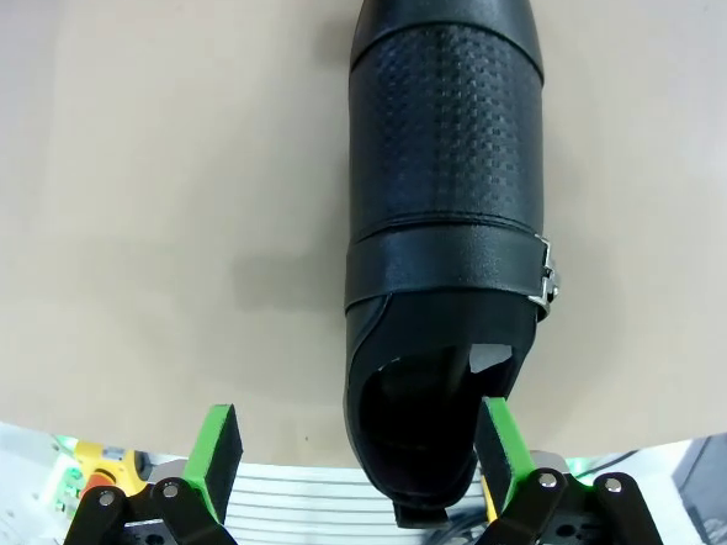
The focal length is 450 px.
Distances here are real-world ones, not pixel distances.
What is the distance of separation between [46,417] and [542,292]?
35.5cm

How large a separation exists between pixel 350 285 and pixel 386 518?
48.8cm

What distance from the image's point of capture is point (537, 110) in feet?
0.530

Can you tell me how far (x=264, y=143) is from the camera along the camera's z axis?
0.671 feet

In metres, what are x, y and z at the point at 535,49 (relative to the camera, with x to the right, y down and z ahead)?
(0.071, -0.092, 0.159)

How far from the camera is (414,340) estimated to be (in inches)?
5.71

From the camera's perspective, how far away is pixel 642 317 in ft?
0.838

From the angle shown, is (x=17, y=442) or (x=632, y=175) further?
(x=17, y=442)

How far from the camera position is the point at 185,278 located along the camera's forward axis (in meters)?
0.232

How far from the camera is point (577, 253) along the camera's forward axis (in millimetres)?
235

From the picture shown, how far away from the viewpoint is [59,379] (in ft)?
0.855

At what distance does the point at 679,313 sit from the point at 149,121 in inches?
13.70

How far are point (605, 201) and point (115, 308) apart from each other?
29.0 centimetres

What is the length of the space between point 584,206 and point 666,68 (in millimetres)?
97

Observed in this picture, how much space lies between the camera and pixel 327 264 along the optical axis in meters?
0.233

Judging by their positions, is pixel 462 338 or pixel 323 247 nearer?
pixel 462 338

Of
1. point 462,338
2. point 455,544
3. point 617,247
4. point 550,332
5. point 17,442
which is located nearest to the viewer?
point 462,338

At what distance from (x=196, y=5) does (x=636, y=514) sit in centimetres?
24.6

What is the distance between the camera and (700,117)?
0.200 meters

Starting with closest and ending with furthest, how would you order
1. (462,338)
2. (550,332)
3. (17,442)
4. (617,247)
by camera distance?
(462,338), (617,247), (550,332), (17,442)

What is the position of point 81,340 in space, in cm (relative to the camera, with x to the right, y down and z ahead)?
(-18.2, 4.3, 24.7)

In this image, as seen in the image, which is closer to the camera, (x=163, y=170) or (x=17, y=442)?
(x=163, y=170)

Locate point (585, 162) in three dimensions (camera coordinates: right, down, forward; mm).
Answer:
(118, -59, 213)
